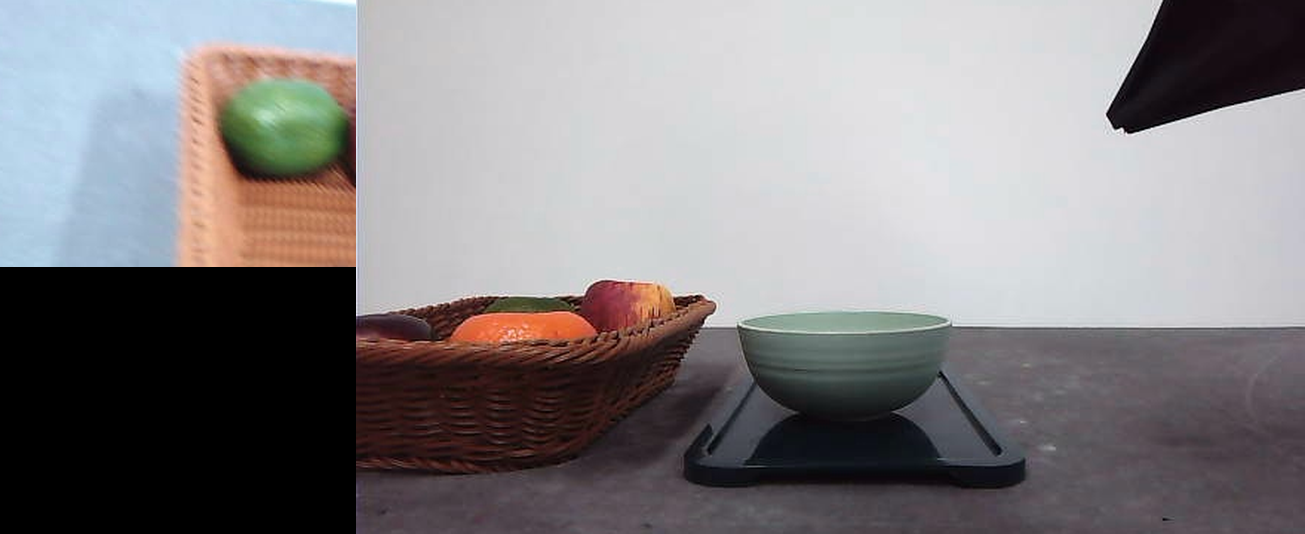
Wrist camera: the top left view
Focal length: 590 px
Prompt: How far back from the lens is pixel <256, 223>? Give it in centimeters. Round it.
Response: 33 cm

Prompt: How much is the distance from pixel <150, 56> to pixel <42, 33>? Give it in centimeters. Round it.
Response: 10 cm

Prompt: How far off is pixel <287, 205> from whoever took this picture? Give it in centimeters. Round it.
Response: 34 cm

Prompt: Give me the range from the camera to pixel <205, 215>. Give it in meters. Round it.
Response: 0.25 m

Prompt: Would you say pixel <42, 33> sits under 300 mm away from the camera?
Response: no

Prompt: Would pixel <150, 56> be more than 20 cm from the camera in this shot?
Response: yes

